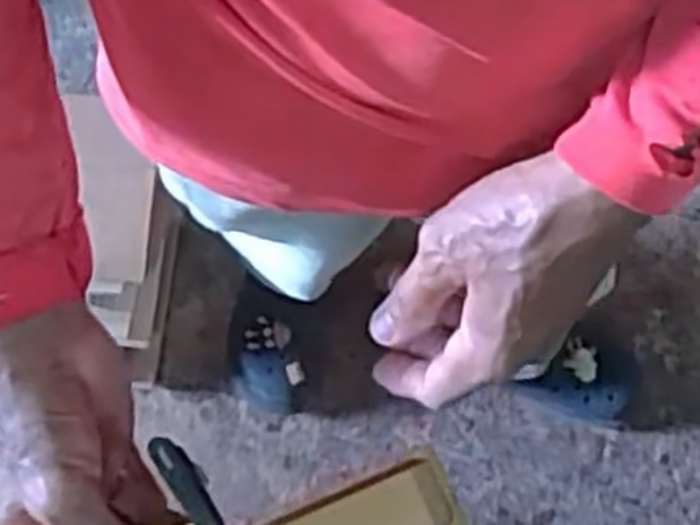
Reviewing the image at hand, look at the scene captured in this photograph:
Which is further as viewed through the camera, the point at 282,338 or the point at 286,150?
the point at 282,338

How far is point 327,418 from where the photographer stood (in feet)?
4.439

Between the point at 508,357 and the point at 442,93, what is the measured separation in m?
0.113

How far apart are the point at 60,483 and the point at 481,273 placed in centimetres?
20.0

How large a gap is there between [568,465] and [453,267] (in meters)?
0.992

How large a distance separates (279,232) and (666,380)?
860mm

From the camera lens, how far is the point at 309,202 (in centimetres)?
57.0

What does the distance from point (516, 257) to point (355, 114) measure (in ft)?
0.294

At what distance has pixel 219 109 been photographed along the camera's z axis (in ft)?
1.560

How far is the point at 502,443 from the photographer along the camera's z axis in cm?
136.7

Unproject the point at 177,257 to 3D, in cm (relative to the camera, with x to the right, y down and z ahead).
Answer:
(-22.1, -0.7, 137.2)

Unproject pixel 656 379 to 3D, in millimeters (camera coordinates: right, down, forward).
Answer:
(404, 153, 1410)

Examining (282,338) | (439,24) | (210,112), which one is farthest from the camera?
(282,338)

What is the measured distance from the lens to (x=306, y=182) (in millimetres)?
542

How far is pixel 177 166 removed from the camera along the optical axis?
559 mm

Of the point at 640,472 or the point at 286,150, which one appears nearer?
the point at 286,150

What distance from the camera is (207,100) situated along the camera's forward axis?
47.3 cm

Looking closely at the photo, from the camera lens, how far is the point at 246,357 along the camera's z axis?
4.358 ft

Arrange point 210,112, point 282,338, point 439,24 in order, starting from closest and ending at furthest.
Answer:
point 439,24 < point 210,112 < point 282,338

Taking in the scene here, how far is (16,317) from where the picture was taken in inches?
17.99

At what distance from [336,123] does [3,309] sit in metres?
0.161

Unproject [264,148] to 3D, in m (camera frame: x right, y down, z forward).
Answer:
(-0.041, -0.054, 0.508)
